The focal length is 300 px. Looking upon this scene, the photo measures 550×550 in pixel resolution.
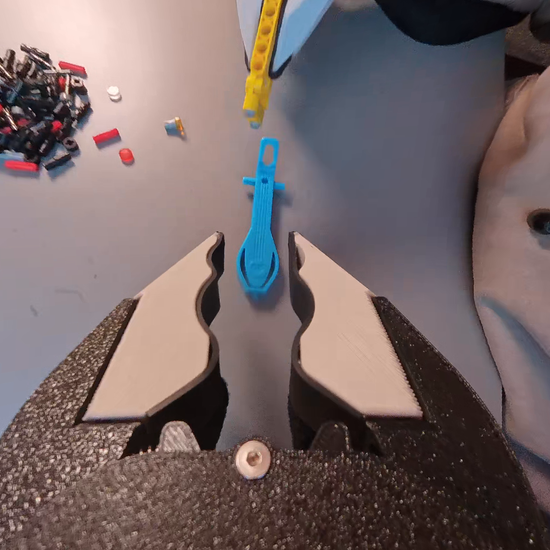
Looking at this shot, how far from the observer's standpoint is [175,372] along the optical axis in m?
0.071

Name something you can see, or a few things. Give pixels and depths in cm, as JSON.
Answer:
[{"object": "table", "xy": [97, 279], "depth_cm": 16.6}, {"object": "beam", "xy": [269, 26], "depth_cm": 14.0}]

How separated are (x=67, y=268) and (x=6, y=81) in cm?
12.3

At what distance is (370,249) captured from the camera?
0.210 m

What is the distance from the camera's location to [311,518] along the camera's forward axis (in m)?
0.046

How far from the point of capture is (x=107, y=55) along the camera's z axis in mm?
204

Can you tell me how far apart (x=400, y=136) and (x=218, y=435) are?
9.75 inches

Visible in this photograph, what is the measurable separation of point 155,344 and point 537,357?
0.218 meters

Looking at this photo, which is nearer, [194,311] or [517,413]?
[194,311]

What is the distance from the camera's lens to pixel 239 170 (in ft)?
0.667

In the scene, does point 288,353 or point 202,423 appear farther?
point 288,353

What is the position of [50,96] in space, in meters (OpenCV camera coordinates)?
(-0.141, -0.112, 0.181)

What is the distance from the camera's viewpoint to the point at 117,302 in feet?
0.544

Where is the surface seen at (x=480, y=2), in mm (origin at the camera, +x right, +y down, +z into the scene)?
(183, -244, 273)

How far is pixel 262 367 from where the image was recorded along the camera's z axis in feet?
0.573

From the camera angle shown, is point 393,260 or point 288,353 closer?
point 288,353

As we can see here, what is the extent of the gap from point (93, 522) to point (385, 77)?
0.315m

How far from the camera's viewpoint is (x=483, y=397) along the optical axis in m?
0.199
